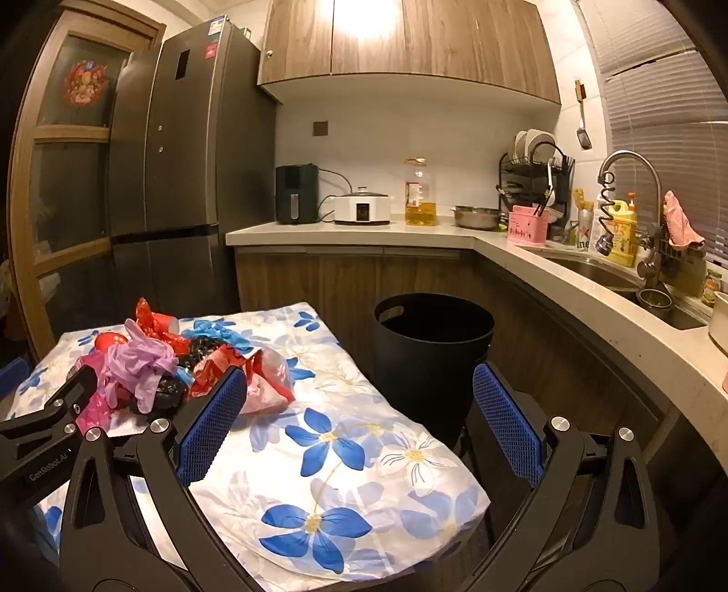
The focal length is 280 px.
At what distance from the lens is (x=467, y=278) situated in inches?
40.20

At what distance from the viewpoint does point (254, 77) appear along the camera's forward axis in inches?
38.68

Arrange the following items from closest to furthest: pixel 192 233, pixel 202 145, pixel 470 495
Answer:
pixel 470 495, pixel 202 145, pixel 192 233

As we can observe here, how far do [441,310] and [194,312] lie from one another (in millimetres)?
973

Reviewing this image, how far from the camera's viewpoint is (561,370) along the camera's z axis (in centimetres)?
41.5

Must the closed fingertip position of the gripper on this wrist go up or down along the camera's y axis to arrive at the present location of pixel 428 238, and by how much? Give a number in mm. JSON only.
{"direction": "up", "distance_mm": 221}

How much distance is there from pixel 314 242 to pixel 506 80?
119.3 centimetres

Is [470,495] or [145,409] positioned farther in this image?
[145,409]

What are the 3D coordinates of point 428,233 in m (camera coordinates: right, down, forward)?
(0.245, -0.203, 0.968)

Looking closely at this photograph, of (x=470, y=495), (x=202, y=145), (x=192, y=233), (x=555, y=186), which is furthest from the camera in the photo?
(x=555, y=186)

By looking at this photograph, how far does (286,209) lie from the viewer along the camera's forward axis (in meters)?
1.25

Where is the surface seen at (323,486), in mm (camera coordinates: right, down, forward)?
(-39, 205, 235)

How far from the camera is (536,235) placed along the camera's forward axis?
2.678 ft

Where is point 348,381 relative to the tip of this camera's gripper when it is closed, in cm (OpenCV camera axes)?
(-2.1, 11.1, 30.2)

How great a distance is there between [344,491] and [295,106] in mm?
1737

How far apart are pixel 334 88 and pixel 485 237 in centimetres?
105.0

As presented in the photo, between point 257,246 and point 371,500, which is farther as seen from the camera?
point 257,246

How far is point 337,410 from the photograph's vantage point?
34.7 cm

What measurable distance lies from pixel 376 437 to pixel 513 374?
50.4cm

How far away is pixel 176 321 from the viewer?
1.575 feet

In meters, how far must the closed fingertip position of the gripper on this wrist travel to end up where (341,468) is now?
0.20

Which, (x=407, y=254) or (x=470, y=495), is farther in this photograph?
(x=407, y=254)

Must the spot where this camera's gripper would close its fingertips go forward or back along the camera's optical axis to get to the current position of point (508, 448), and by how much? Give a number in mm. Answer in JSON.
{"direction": "back", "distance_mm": 54}

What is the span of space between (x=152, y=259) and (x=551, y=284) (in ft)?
4.53

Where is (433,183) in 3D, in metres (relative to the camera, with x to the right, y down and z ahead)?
(0.354, -0.518, 1.247)

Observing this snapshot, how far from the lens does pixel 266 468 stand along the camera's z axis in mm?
249

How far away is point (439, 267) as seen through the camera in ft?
3.34
